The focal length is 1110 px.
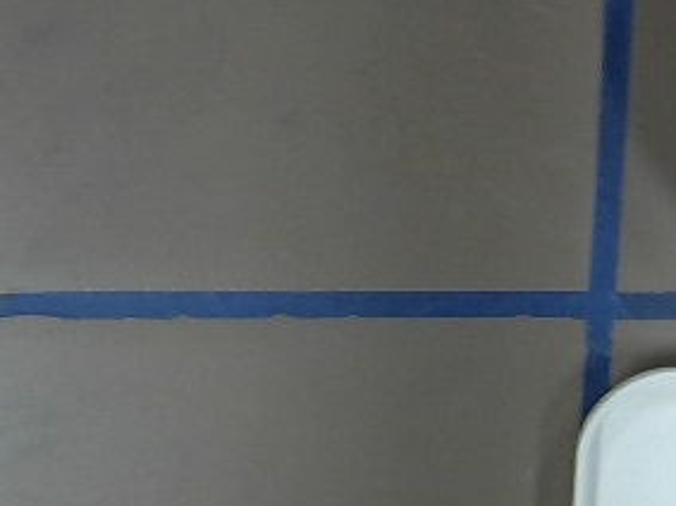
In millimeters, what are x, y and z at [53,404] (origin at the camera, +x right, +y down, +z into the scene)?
(-106, 56, 407)

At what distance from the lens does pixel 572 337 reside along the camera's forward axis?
1.345 ft

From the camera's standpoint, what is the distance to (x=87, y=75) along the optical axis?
388 mm

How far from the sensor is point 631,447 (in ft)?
1.364

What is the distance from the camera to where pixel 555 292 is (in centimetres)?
40.7

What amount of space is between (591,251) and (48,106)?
0.200 m

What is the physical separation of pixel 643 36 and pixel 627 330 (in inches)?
4.13

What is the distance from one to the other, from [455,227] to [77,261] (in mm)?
137

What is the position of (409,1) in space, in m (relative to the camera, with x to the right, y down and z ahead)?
(0.025, -0.087, 0.388)

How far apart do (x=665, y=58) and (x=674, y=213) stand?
0.055m

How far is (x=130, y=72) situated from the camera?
15.30 inches

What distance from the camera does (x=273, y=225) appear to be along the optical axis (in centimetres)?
39.9

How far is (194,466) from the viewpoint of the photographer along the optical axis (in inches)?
16.27

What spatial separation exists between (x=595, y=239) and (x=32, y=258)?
203 millimetres

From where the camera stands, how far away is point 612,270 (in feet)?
1.334

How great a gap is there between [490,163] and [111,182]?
0.135 meters

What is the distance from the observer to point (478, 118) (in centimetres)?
39.6

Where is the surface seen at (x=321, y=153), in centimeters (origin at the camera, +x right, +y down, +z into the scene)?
(-0.6, -3.5, 39.6)
